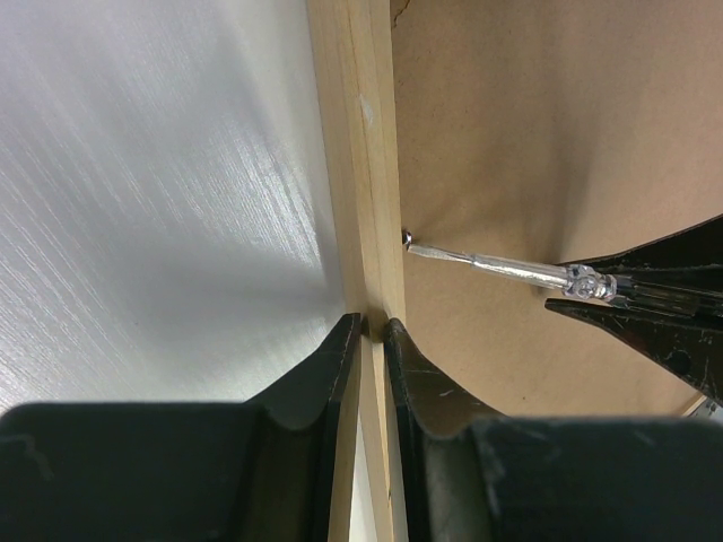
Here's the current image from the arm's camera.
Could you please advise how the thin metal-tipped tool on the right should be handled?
Gently, keeping the tip steady
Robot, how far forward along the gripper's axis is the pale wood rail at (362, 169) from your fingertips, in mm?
About 19 mm.
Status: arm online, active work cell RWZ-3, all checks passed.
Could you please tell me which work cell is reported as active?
RWZ-3
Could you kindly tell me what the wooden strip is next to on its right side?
The wooden strip is next to a flat brown panel.
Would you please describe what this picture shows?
A close-up view shows dark gripper jaws at a pale wooden strip between a shiny whitish surface and a brown panel, with a slim metal-tipped tool held in black jaws on the right.
